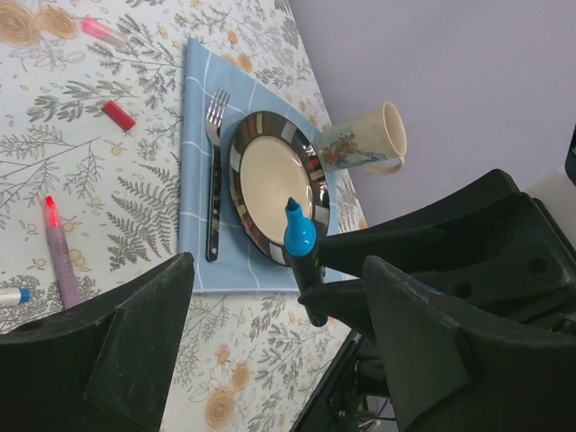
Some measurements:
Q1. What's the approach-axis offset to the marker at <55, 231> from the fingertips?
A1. The marker at <55, 231> is 8.8 centimetres ahead.

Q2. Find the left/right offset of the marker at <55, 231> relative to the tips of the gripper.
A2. Around 17.9 centimetres to the left.

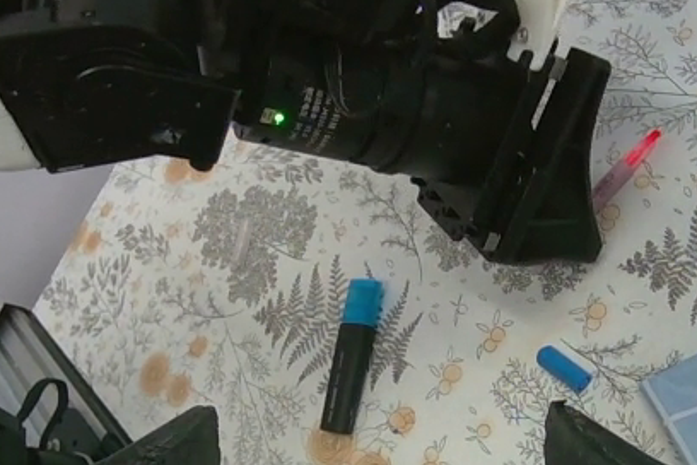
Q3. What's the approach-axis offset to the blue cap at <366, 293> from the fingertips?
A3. The blue cap at <366, 293> is 23.2 centimetres ahead.

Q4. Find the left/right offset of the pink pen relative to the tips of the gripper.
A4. Around 13.3 centimetres to the right.

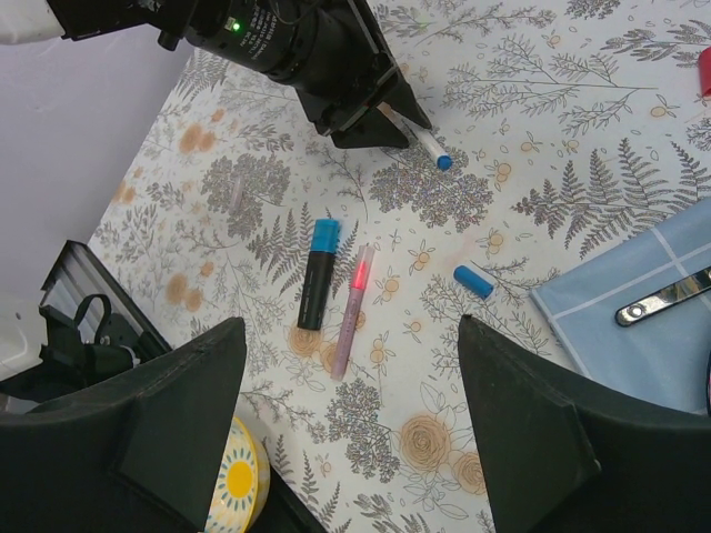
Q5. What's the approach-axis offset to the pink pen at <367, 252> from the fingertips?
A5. The pink pen is 17.8 centimetres ahead.

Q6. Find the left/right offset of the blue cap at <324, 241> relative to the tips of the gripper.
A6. Around 2.8 centimetres to the left.

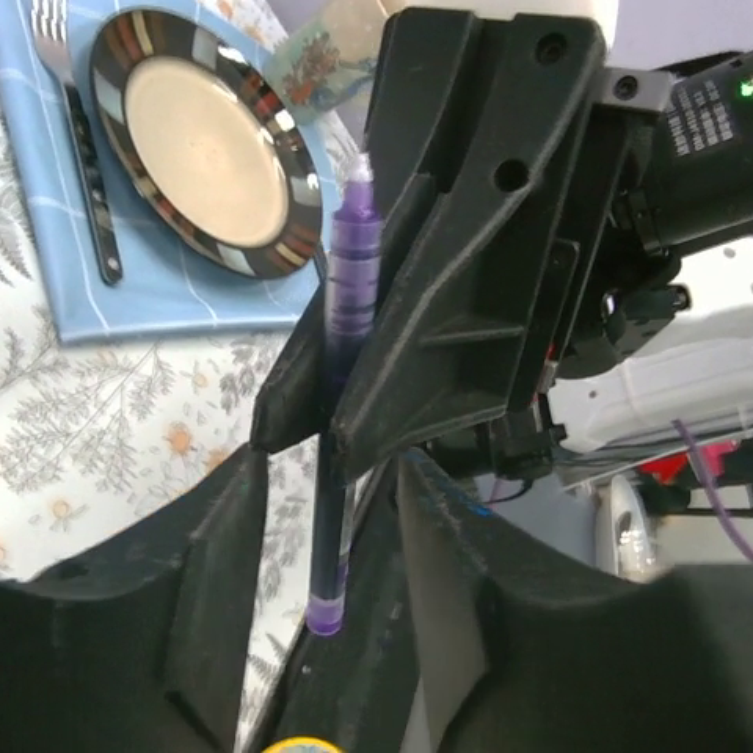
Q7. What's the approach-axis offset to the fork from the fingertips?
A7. The fork is 21.8 centimetres ahead.

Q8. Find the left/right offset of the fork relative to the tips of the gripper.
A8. Around 14.1 centimetres to the left.

